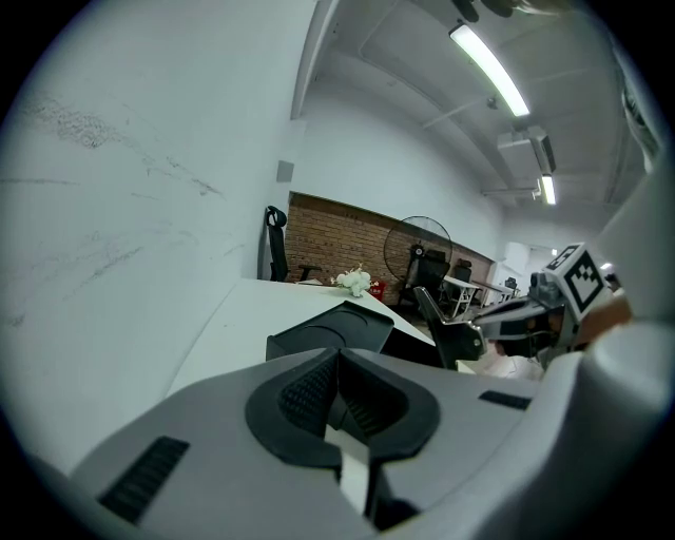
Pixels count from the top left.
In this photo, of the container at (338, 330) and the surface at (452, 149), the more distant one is the surface at (452, 149).
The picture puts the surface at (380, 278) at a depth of 248 centimeters.
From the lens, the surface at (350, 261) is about 223 centimeters away.
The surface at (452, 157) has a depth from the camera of 224 centimeters.
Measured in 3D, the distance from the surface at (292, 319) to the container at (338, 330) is 19 centimeters.
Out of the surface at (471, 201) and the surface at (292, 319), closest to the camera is the surface at (292, 319).
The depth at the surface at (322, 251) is 207 centimeters.
